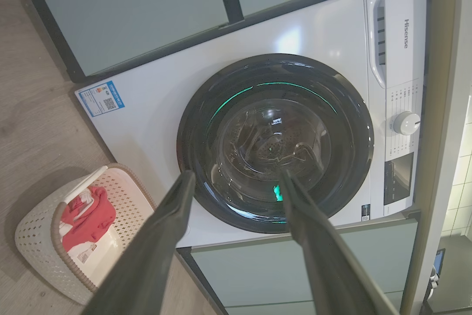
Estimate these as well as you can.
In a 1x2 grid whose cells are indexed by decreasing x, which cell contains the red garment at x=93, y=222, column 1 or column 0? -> Column 1
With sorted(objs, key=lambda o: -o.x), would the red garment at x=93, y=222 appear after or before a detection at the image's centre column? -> After
